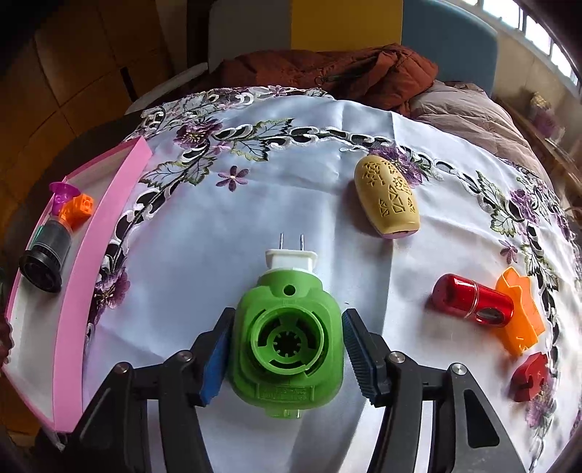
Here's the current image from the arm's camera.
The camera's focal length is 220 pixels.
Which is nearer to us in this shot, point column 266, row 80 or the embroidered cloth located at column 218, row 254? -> I'd say the embroidered cloth located at column 218, row 254.
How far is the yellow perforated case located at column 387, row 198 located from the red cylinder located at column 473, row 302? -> Somewhere around 0.087m.
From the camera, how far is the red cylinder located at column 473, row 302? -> I'd say 0.098m.
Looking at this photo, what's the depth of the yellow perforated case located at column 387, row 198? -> Approximately 0.134m.
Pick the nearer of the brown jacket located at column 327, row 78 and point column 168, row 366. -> Point column 168, row 366, by the look of it.
